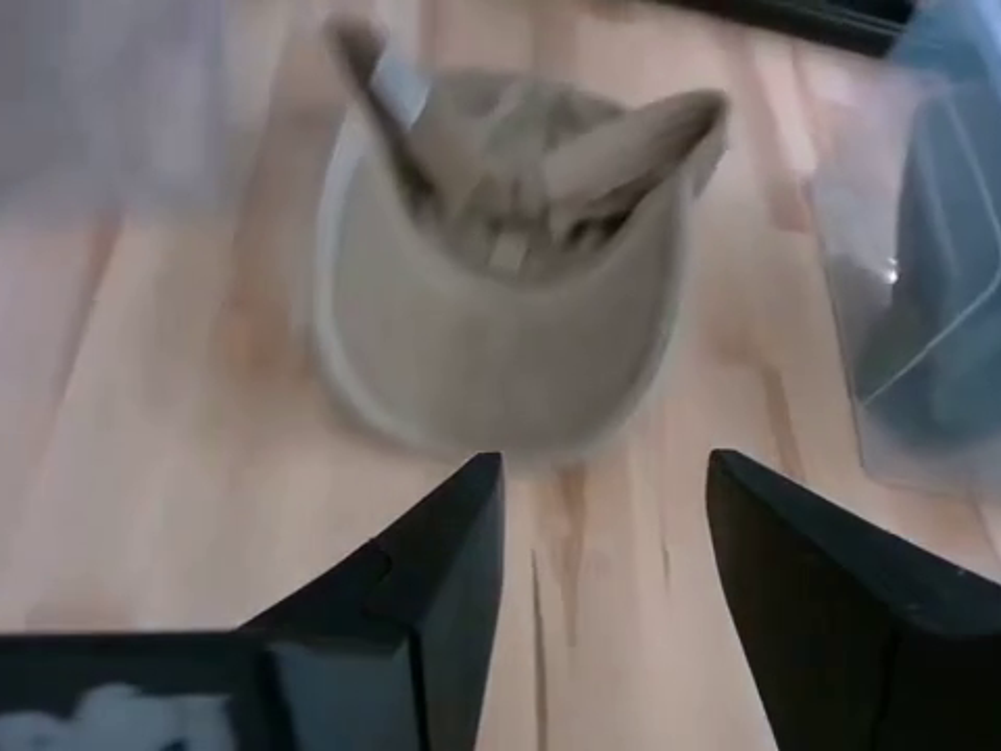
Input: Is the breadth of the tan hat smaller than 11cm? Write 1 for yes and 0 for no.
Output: 0
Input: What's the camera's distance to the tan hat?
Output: In camera coordinates, the tan hat has a depth of 31.8cm.
